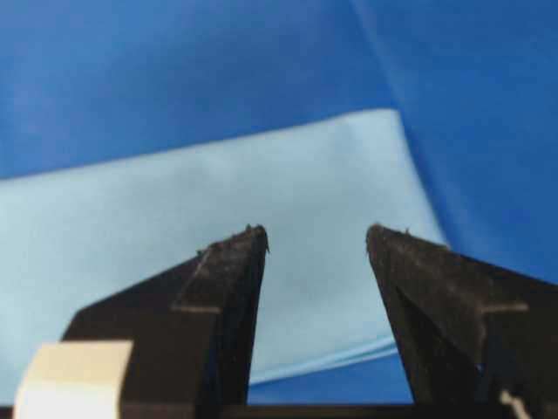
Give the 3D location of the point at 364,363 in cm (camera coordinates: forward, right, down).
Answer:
(30.1, 4.7, 7.8)

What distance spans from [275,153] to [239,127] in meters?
0.028

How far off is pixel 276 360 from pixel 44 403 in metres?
0.233

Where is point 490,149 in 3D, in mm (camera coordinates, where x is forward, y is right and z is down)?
(347, 132, -41)

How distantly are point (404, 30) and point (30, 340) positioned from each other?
29.3 cm

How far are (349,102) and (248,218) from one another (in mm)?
100

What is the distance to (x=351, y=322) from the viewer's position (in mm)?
305

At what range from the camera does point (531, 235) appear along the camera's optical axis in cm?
32.7

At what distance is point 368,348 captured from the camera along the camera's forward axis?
0.989 feet

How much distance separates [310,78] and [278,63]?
0.023 meters

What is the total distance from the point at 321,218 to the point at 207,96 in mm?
105

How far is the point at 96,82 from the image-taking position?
35.0 centimetres

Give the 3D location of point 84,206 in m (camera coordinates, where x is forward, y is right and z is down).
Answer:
(0.313, -0.106, -0.006)

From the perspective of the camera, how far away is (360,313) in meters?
0.307

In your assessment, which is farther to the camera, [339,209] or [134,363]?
[339,209]

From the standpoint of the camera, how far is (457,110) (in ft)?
1.167

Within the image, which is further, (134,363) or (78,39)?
(78,39)

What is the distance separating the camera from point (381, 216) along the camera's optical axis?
1.076 ft

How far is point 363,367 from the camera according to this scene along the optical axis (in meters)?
0.300

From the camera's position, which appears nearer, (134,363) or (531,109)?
(134,363)

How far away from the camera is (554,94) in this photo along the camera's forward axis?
0.364 metres
